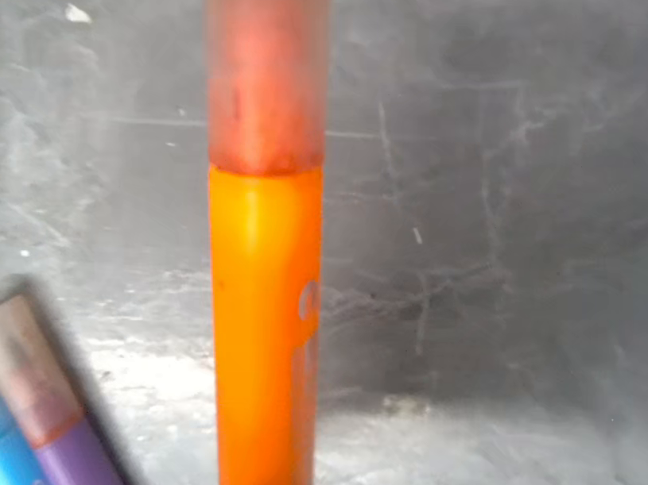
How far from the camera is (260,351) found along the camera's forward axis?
0.228ft

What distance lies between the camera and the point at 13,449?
0.138 m

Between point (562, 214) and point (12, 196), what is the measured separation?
0.141 m

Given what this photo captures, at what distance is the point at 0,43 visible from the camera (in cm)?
12.8

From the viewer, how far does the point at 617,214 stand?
135mm

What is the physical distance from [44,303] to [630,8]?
160 mm

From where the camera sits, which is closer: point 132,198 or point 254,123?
point 254,123

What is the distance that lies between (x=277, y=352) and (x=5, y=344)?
0.099m

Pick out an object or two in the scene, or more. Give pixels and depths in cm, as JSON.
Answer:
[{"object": "orange pen", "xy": [264, 339], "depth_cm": 6.9}]

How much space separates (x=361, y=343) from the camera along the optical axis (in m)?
0.142

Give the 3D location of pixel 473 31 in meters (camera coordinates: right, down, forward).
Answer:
(0.034, -0.046, 0.128)

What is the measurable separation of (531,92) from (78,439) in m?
0.141

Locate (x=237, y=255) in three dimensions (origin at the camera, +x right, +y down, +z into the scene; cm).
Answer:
(-1.1, 0.1, 6.6)

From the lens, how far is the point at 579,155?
0.436ft

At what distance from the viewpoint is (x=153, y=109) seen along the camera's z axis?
0.431 feet

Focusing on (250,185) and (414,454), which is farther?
(414,454)

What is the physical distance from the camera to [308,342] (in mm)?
73
